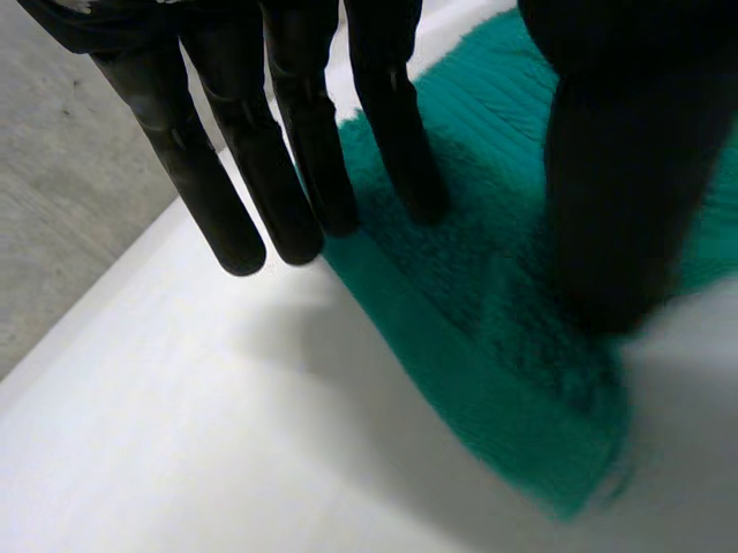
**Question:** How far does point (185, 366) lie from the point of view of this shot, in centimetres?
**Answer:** Point (185, 366) is at a depth of 22 centimetres.

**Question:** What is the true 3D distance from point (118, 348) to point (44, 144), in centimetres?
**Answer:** The distance of point (118, 348) from point (44, 144) is about 35 centimetres.

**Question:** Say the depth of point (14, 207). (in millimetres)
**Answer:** Measured from the camera, point (14, 207) is 495 millimetres away.

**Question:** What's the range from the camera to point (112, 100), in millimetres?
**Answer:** In this image, the depth of point (112, 100) is roughly 554 millimetres.

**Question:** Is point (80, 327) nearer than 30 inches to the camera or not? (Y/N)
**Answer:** Y

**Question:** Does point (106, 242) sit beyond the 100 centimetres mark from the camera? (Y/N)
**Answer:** N

